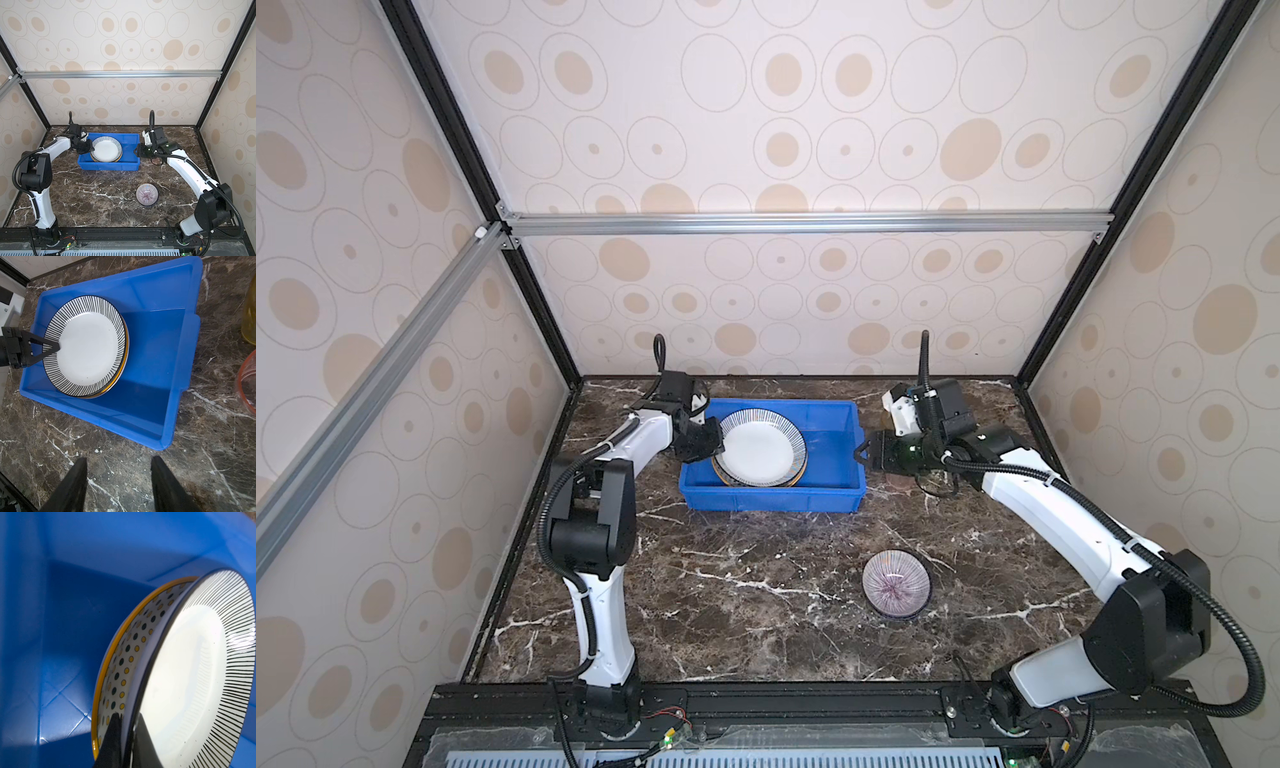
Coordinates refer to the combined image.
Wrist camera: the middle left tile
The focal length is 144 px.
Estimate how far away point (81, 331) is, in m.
0.341
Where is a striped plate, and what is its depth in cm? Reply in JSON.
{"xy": [87, 344], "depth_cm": 33.8}
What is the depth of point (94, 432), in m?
0.350
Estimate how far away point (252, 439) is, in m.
0.211
